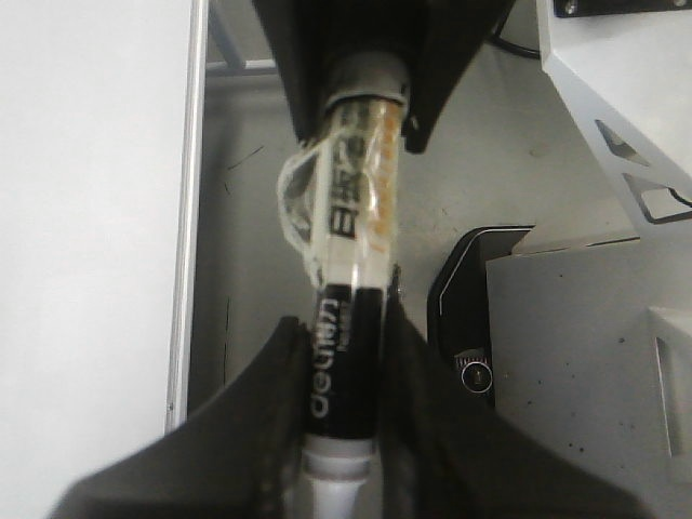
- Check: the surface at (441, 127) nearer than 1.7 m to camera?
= Yes
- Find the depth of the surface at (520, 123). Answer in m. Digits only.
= 1.124
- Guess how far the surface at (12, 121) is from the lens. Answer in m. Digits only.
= 0.331
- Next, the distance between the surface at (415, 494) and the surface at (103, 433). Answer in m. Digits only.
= 0.337
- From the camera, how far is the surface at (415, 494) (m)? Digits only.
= 0.076
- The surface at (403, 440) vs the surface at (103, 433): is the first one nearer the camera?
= Yes
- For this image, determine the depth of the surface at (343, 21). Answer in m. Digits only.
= 0.108
